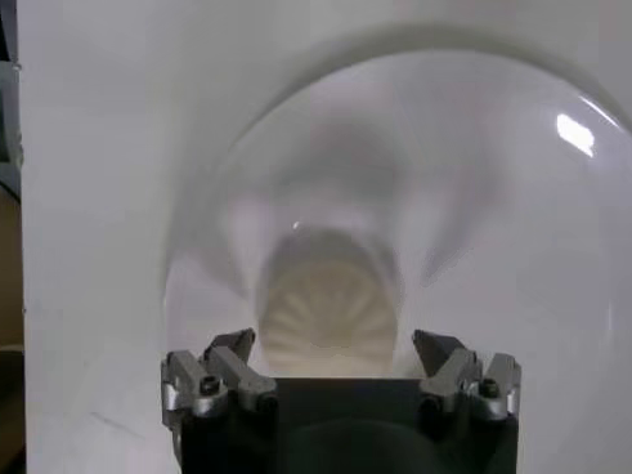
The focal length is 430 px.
(1) The spot at pixel column 195, row 141 is how far from the camera?
A) 0.138 m B) 0.245 m
Solution: B) 0.245 m
(2) how far the spot at pixel column 195, row 141 from the spot at pixel column 335, row 48
A) 0.056 m B) 0.166 m C) 0.097 m
Solution: C) 0.097 m
(3) depth from camera for the spot at pixel column 605, row 138
A) 0.245 m B) 0.876 m C) 0.463 m
Solution: A) 0.245 m
(4) Given 0.49 m, is the spot at pixel column 92, row 438 nearer the camera than that?
A) Yes B) No
Solution: A) Yes
